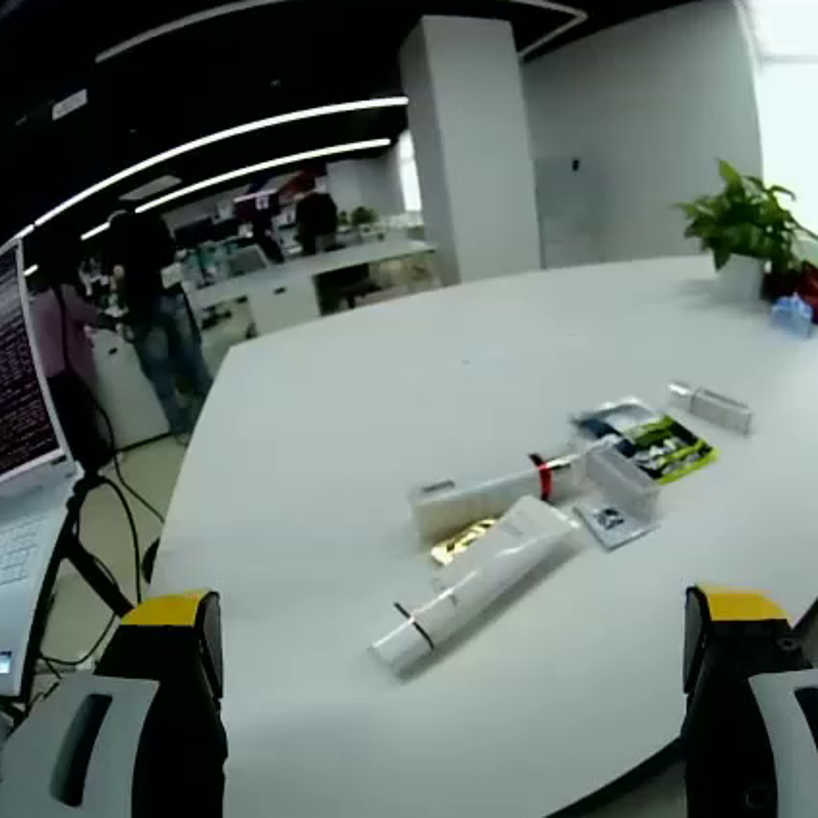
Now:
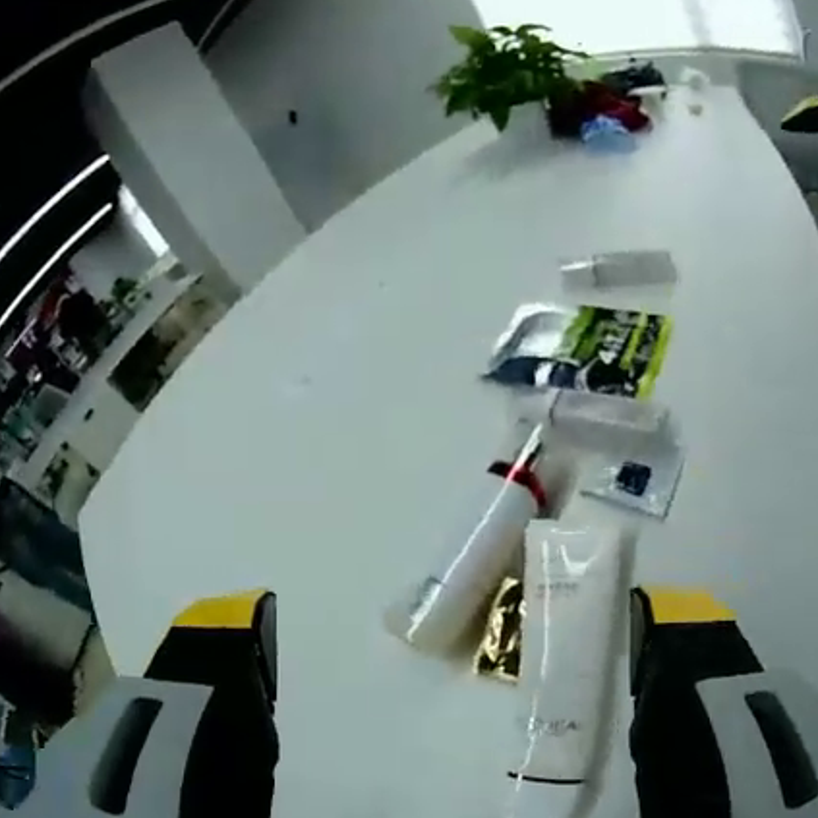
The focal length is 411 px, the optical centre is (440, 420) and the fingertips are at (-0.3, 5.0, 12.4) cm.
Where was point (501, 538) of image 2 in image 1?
[505, 494]
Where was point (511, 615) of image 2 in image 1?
[475, 537]
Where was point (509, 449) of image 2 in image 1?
[549, 454]
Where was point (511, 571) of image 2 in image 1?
[497, 516]
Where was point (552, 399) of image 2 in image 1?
[594, 446]
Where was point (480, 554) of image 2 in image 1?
[487, 493]
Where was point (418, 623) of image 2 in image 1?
[424, 503]
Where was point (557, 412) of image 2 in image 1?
[593, 455]
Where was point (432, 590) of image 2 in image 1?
[445, 490]
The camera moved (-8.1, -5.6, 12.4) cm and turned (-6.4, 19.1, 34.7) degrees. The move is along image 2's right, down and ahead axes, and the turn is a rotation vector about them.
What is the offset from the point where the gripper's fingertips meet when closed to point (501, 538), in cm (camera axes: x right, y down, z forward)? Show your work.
Match in image 1: (505, 494)
Lens distortion: small
Corrected for the turn = (505, 494) rotated by (6.4, -19.1, -34.7) degrees = (392, 440)
Parallax in x = 392 - 501 = -109 px
Pixels from centre = 392 - 440 = -48 px
Depth = (focal length · move right - pixels from centre · move ahead) / parallax = (411 · (-8.1) - (-48) · 12.4) / (-109) = (-3329.1 - (-595.2)) / (-109) = -2733.9 / (-109) = 25.1 cm
Right of the camera ≈ 3.9 cm
Down from the camera ≈ 7.4 cm
Offset = (right, down, depth) - fingertips = (3.9, 7.4, 25.1) - (-0.3, 5.0, 12.4) = (4.2, 2.4, 12.7) cm
Is that point where the fingertips would close? no
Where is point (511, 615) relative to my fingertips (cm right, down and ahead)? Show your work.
Match in image 1: (475, 537)
Lens distortion: too large to triangulate
Depth by eye ≈ 22.4 cm
Right of the camera ≈ 4.2 cm
Down from the camera ≈ 11.7 cm
Offset = (right, down, depth) - fingertips = (4.2, 11.7, 22.4) - (-0.3, 5.0, 12.4) = (4.5, 6.7, 10.0) cm
Is that point where the fingertips would close? no
